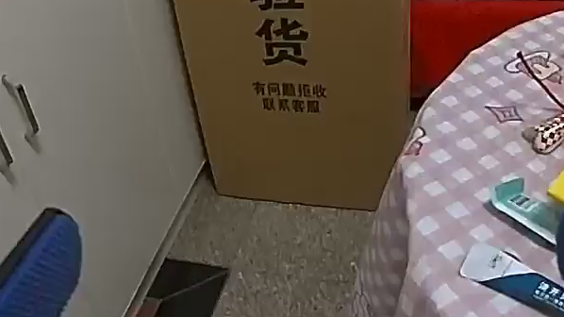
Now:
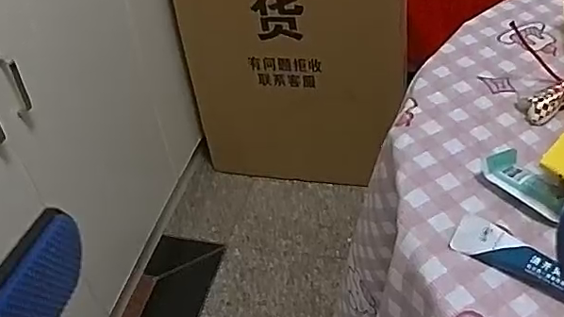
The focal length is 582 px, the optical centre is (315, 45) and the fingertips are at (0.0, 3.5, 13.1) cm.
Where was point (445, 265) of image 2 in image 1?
[456, 291]
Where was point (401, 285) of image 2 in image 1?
[412, 311]
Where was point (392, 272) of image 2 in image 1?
[403, 298]
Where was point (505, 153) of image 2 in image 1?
[512, 182]
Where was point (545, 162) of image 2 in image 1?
[552, 191]
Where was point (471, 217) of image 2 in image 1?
[480, 245]
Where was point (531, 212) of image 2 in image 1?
[538, 239]
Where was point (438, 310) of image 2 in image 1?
out of view
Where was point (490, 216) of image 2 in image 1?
[499, 244]
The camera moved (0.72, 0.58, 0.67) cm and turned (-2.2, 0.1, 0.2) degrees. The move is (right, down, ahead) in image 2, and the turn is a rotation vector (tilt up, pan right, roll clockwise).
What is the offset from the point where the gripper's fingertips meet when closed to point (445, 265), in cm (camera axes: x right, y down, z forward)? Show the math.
In image 1: (456, 291)
Lens distortion: too large to triangulate
Depth by eye ~ 29.4 cm
Right of the camera ~ 7.0 cm
Down from the camera ~ 11.9 cm
Offset = (right, down, depth) - fingertips = (7.0, 11.9, 29.4) - (0.0, 3.5, 13.1) = (7.0, 8.4, 16.3) cm
Between the fingers? no
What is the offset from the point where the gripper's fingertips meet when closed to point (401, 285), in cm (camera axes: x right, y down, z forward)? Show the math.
In image 1: (412, 311)
Lens distortion: too large to triangulate
Depth by eye ~ 31.0 cm
Right of the camera ~ 4.9 cm
Down from the camera ~ 13.7 cm
Offset = (right, down, depth) - fingertips = (4.9, 13.7, 31.0) - (0.0, 3.5, 13.1) = (4.9, 10.2, 17.9) cm
Between the fingers? no
